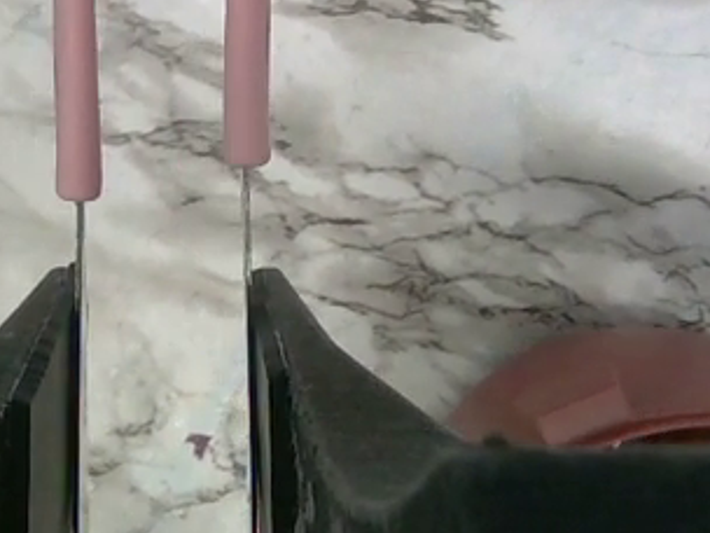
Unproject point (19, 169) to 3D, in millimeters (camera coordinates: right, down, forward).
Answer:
(-117, -33, 306)

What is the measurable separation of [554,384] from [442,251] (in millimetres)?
65

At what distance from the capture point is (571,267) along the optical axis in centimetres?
30.9

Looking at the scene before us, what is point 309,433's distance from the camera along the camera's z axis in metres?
0.083

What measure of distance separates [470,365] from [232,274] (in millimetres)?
84

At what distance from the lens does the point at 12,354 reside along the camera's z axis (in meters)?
0.101

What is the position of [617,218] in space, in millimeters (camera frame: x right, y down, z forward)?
(82, -16, 306)

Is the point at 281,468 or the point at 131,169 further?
the point at 131,169

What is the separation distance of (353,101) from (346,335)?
0.256ft

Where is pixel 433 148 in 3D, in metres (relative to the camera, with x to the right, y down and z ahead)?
(0.025, -0.039, 0.303)

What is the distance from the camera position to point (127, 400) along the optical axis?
1.054 ft

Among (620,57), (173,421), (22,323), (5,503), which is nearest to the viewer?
(5,503)

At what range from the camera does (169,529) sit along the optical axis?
0.330m

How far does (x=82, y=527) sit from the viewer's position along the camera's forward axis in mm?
329

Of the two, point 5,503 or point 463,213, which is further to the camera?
point 463,213

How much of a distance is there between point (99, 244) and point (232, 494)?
99mm

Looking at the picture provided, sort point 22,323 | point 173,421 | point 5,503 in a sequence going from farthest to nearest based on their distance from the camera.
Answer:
point 173,421 → point 22,323 → point 5,503

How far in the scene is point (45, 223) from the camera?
309 millimetres

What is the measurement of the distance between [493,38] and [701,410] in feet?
0.430

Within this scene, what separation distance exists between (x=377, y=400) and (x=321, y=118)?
21.8 cm

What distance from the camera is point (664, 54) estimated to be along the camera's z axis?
296 mm

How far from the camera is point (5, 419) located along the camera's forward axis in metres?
0.084
